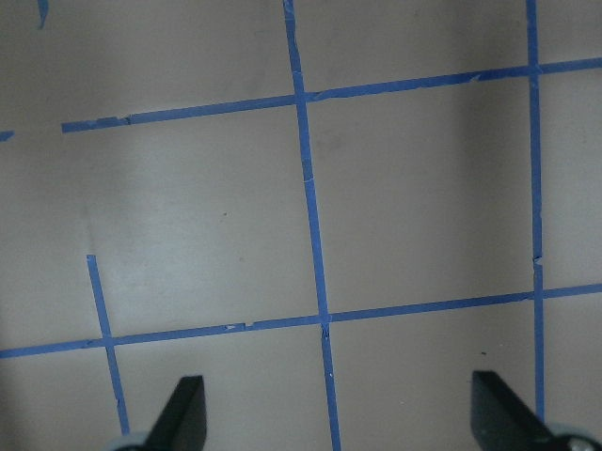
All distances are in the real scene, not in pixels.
spatial distance the point at 574,229 to the point at 113,314: 51.4 cm
camera-to-point at 397,177 distance: 46.2 cm
lens-to-point at 192,325 distance: 49.3 cm
the point at 113,314 depth value: 49.1 cm
the point at 93,201 depth: 46.8 cm
